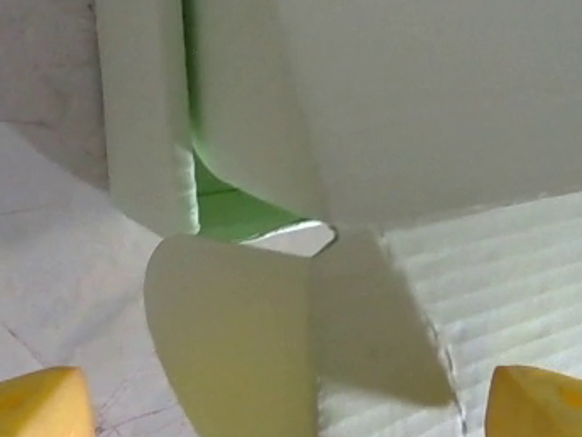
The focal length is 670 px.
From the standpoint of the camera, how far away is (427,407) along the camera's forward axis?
9.1 centimetres

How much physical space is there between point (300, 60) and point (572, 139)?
46 mm

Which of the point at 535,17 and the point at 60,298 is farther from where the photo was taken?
the point at 60,298

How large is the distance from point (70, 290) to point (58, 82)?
44 millimetres

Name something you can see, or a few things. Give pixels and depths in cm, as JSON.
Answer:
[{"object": "box", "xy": [479, 14], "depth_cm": 9.0}]

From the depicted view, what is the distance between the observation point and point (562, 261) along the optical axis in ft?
0.323

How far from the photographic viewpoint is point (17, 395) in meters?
0.082

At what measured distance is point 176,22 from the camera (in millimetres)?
94

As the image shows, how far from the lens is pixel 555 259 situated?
3.84 inches

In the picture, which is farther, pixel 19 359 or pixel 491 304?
pixel 19 359

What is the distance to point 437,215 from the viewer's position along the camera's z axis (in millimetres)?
83

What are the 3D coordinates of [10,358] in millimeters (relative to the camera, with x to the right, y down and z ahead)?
(-57, 28, 138)

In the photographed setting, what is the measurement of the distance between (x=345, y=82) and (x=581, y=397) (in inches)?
1.84

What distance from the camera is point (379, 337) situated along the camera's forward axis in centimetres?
8.3

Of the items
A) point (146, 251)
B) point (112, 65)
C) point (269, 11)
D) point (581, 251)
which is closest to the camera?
point (269, 11)

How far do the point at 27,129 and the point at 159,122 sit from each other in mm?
46

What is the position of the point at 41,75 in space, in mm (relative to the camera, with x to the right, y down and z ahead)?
(-50, -29, 131)

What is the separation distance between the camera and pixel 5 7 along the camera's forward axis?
125 mm
